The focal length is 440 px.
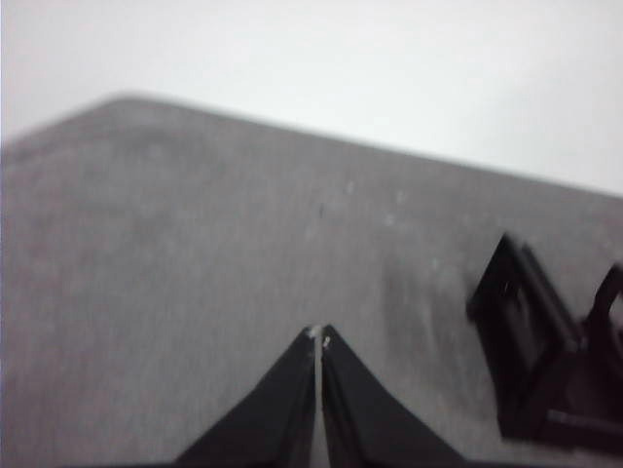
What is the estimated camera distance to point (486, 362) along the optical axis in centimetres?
31.5

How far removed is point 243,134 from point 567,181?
509 millimetres

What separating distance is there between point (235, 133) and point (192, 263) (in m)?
0.324

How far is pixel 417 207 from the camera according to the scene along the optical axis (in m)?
0.525

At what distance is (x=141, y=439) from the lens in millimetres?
220

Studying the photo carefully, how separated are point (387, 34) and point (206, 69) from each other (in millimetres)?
276

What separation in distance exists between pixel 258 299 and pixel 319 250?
94 millimetres

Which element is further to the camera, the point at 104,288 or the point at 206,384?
the point at 104,288

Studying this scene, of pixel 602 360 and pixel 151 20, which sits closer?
pixel 602 360

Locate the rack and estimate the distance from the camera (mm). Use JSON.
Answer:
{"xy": [551, 355], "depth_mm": 234}

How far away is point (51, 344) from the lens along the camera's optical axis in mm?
259

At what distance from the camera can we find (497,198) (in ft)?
1.962

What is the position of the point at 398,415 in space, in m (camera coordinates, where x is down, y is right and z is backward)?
(0.032, 0.014, -0.078)

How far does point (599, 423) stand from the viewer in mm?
256

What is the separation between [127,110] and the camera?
0.619 metres

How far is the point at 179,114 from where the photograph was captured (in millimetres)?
648

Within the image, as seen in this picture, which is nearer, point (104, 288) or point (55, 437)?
point (55, 437)

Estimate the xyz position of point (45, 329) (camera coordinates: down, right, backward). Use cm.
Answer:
(5.7, -16.5, -26.8)
